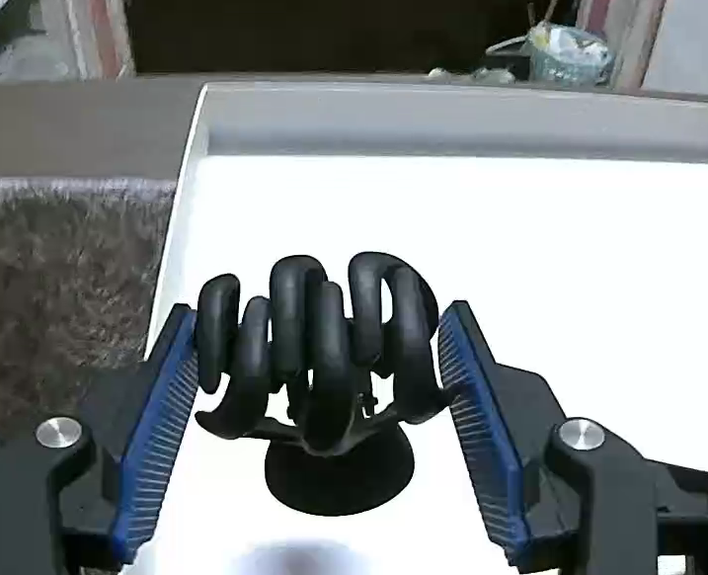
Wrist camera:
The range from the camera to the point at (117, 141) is 0.309 metres.
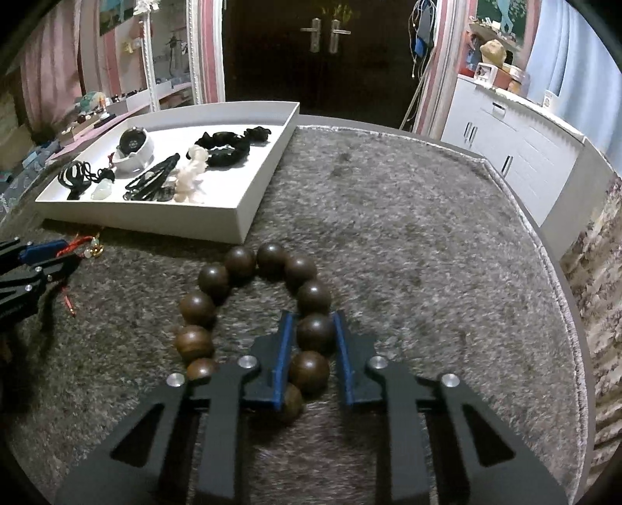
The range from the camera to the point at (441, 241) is 0.175 metres.
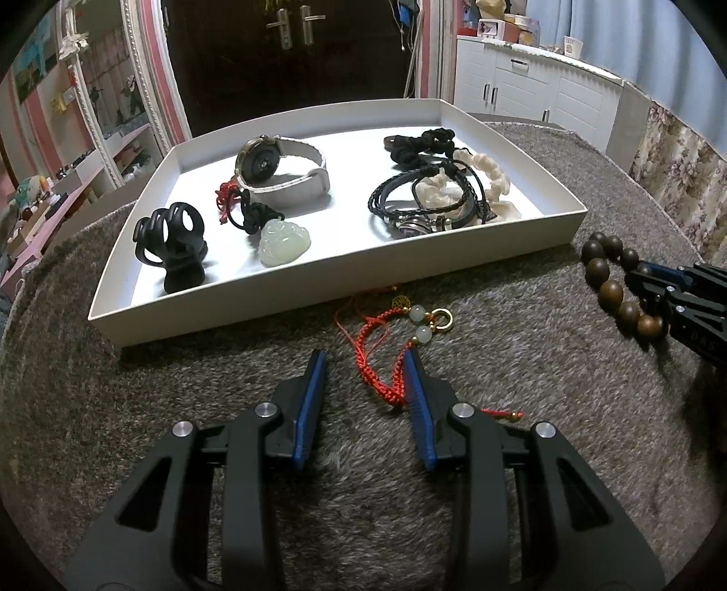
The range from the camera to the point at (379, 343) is 0.129 metres.
